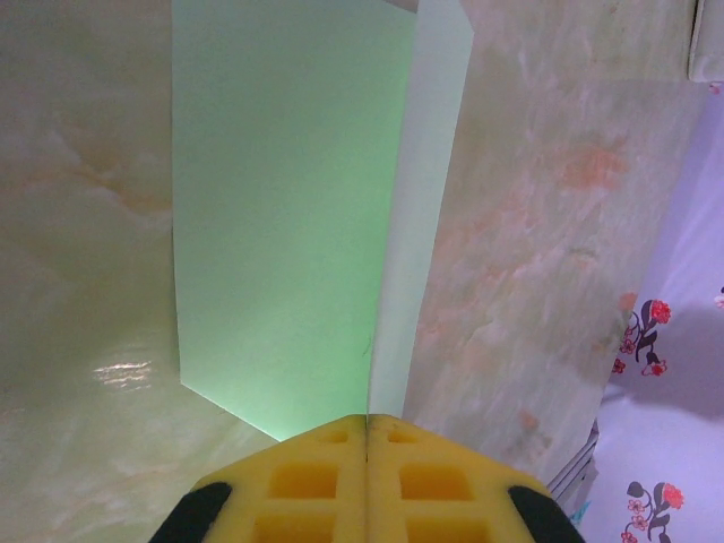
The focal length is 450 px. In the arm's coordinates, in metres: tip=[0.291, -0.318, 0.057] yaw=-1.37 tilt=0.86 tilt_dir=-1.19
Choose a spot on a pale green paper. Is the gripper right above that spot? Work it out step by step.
Pale green paper: pixel (290, 87)
Where the gripper would land: (276, 355)
Error right in the image ≈ 0.005 m
Error up in the image ≈ 0.064 m
Image right, in the arm's axes = (cos(yaw), sin(yaw)) = (cos(-1.37), sin(-1.37)) = (0.199, -0.980)
Image up, in the arm's axes = (-sin(yaw), cos(yaw)) = (0.980, 0.199)
Move = error right × image right + error up × image up = 0.005 × (0.199, -0.980) + 0.064 × (0.980, 0.199) = (0.064, 0.008) m
Target = tip + move = (0.291, -0.318) + (0.064, 0.008) = (0.355, -0.310) m
Length of the move = √(0.064² + 0.008²) = 0.064 m
Lined up (within 0.02 m)? 0.064 ≥ 0.02, so no
